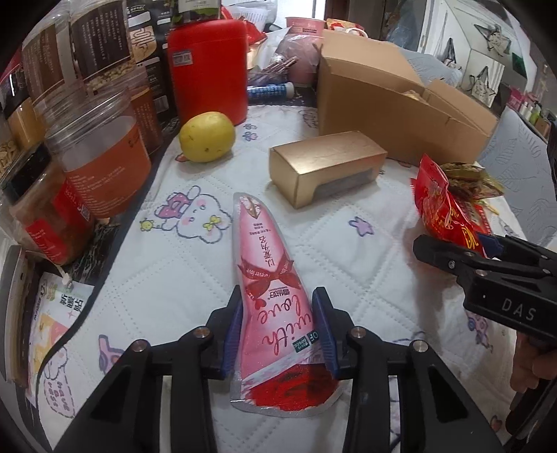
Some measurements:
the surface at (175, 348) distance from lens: 0.065 meters.
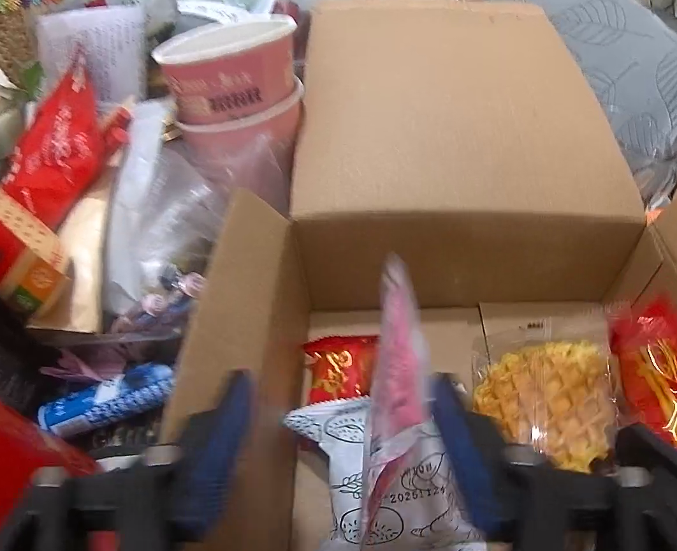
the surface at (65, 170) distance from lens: 0.237 meters.
